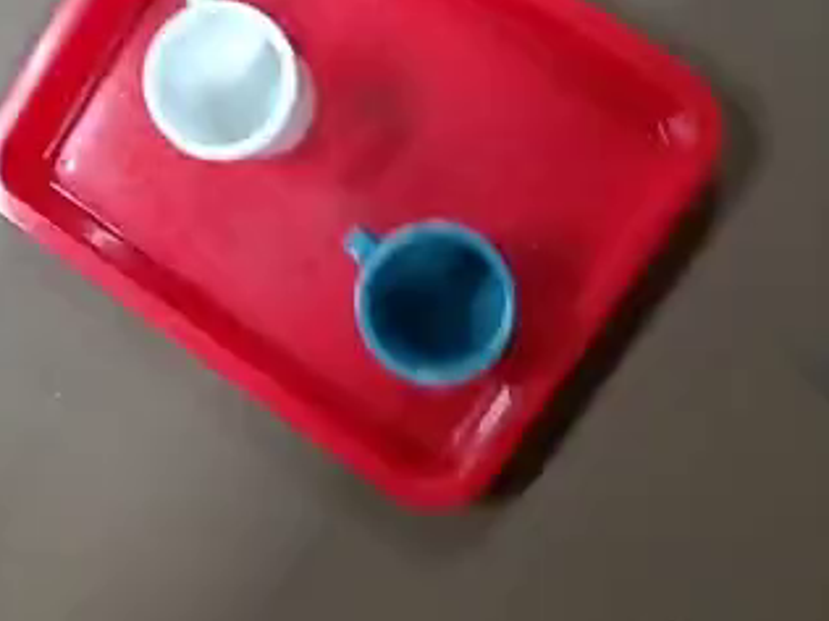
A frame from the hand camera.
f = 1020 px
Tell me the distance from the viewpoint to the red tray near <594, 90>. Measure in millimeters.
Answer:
534 millimeters
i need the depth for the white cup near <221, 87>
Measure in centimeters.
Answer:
50.8 centimeters
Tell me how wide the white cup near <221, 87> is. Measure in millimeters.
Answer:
90 millimeters
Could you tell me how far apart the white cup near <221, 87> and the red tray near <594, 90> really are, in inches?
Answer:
7.6 inches
